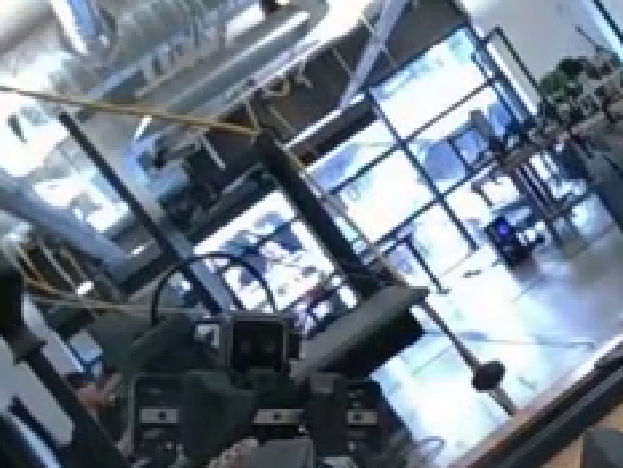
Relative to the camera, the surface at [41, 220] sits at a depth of 5.1 m.
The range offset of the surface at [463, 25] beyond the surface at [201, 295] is 4.3 m.
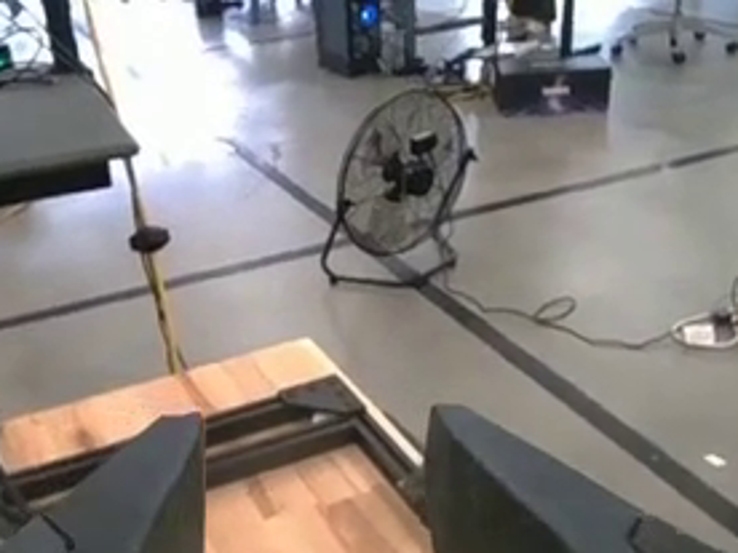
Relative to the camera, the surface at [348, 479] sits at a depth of 0.7 m.
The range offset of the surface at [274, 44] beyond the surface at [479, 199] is 2.3 m.
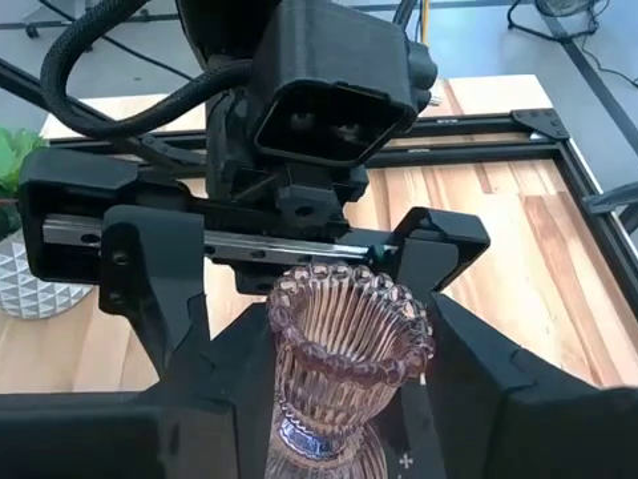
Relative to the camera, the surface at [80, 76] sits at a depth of 2.2 m.
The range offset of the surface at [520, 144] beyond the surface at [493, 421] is 0.5 m.
